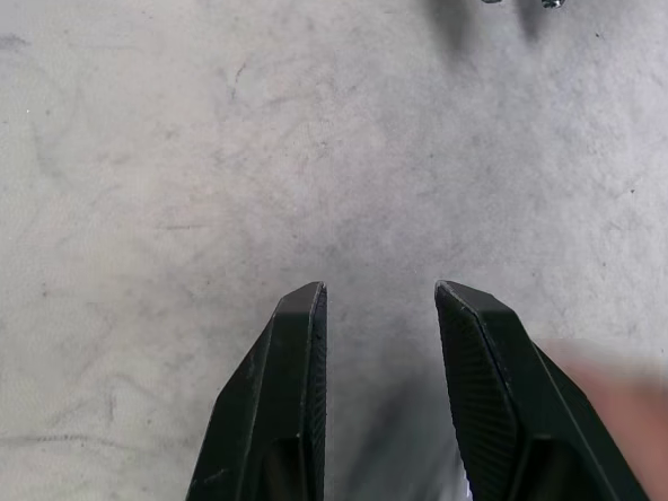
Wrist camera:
Question: Tell me the distance between the camera and the spot at x=272, y=203. (in cm) Just the number.
Answer: 11.4

Question: Tell me: the spot at x=55, y=115 or the spot at x=538, y=473, which is nearer the camera?
Answer: spot at x=538, y=473

Question: From where this photo was taken, how far away is the spot at x=41, y=262, in cm? Just the number.
Answer: 9.0

Question: the spot at x=476, y=419 or the spot at x=258, y=176 nearer to camera
Answer: spot at x=476, y=419

Question: What's the distance to the spot at x=154, y=200 from the camera position, in cm? Just the number.
Answer: 10.2

